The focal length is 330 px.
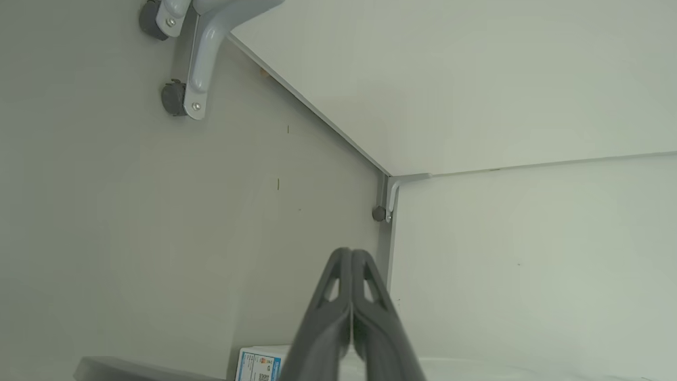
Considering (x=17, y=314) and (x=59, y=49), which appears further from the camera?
(x=59, y=49)

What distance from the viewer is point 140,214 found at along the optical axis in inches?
20.83

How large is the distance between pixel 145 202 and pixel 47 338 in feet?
0.730

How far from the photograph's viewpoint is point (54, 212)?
435 millimetres

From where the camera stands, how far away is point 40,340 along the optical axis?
38.8 centimetres

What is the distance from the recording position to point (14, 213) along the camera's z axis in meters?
0.401

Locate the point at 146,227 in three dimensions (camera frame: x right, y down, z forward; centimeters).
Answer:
(-30.2, 6.0, 53.3)

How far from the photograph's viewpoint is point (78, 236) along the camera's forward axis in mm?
452

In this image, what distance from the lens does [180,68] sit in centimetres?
63.9

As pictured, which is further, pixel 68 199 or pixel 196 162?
pixel 196 162

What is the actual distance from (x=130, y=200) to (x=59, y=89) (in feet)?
0.567

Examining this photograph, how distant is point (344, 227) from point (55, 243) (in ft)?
2.212

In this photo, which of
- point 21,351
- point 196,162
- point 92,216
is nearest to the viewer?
point 21,351

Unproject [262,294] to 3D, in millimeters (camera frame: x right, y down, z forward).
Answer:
(-159, 221, 689)

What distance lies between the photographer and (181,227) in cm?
58.2

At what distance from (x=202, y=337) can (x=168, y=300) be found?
0.092 m

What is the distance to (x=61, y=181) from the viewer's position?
1.474 ft

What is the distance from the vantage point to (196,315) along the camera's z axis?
563mm

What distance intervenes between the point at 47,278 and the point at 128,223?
125mm

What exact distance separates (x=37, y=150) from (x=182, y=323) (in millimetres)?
318

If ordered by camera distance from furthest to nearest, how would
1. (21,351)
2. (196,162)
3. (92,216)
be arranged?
(196,162)
(92,216)
(21,351)

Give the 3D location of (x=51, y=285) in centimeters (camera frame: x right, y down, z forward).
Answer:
(-36.1, 11.9, 41.2)

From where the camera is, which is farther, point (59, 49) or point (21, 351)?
point (59, 49)
